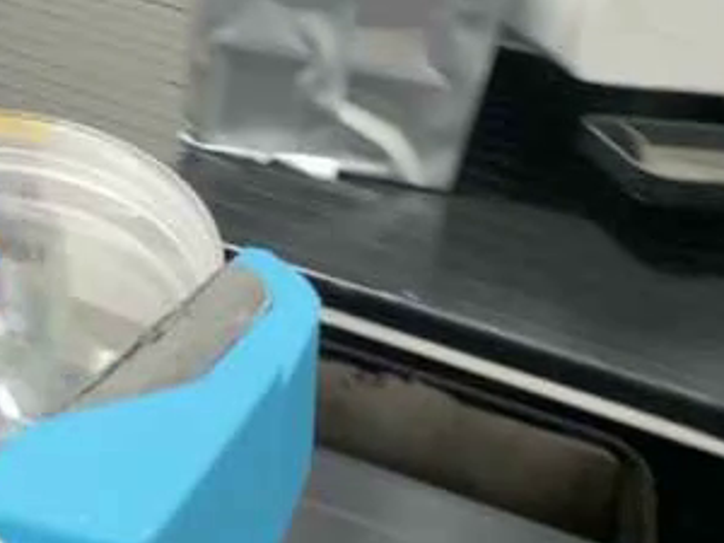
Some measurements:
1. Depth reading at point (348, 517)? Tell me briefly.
Estimated at 0.192 meters.
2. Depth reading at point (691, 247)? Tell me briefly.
Estimated at 0.338 meters.
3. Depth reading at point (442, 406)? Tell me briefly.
Estimated at 0.281 meters.
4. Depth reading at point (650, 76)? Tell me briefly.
Estimated at 0.329 meters.
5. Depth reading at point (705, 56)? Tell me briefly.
Estimated at 0.332 meters.
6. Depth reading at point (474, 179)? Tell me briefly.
Estimated at 0.356 meters.
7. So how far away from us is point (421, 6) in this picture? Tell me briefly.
It's 0.309 meters away.
